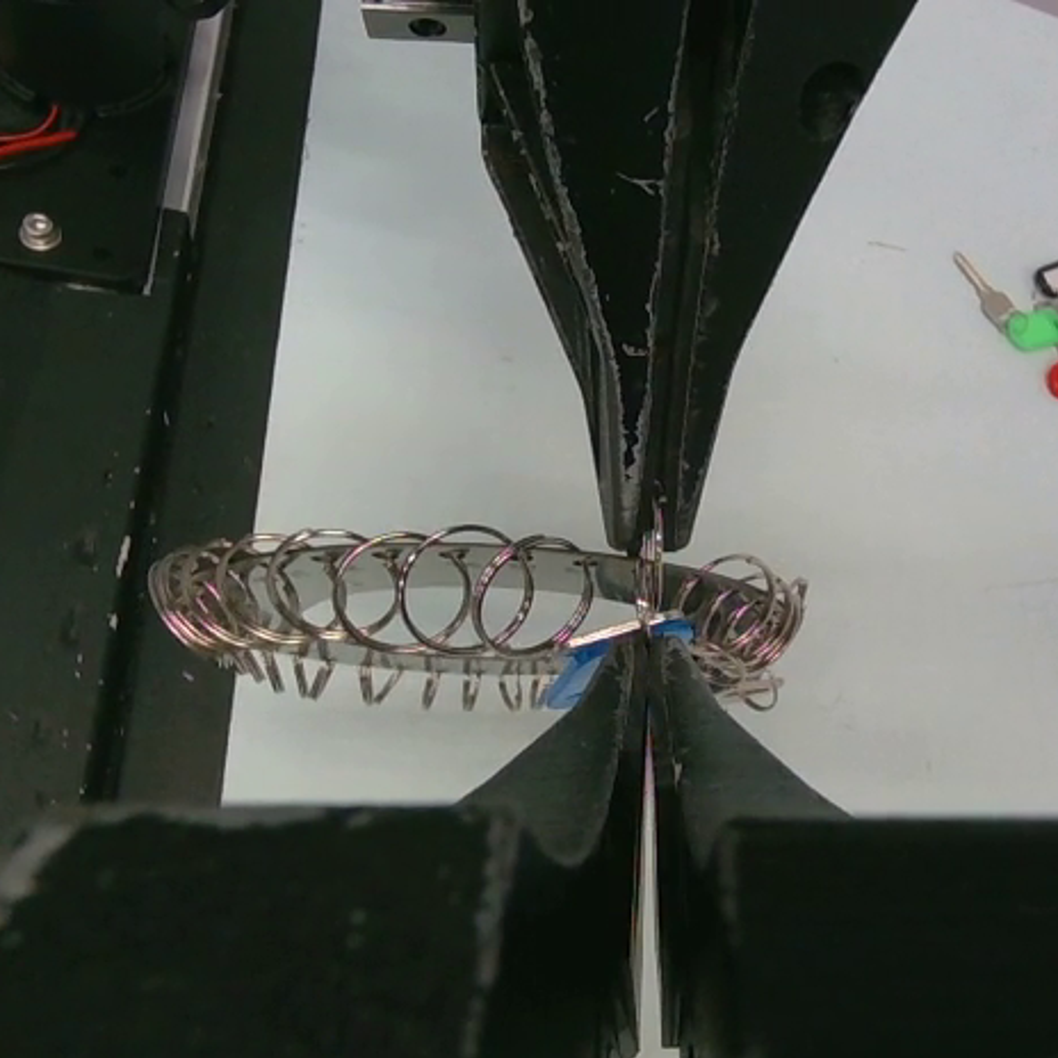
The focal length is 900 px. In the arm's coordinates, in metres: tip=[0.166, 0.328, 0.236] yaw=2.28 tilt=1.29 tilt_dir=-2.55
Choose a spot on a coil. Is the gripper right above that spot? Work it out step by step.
Coil: at (263, 603)
Going straight down, the gripper lands at: (447, 795)
Gap right in the picture ≈ -0.064 m
Gap up in the picture ≈ 0.017 m
Picture right, in the arm's axes = (cos(yaw), sin(yaw)) = (cos(2.28), sin(2.28)) = (-0.651, 0.759)
Picture up, in the arm's axes = (-sin(yaw), cos(yaw)) = (-0.759, -0.651)
Move = gap right × picture right + gap up × picture up = -0.064 × (-0.651, 0.759) + 0.017 × (-0.759, -0.651) = (0.029, -0.060) m
Target = tip + move = (0.166, 0.328) + (0.029, -0.060) = (0.195, 0.268) m
Distance to move = √(0.029² + (-0.060)²) = 0.067 m
Lined up (within 0.02 m)? 0.067 ≥ 0.02, so no
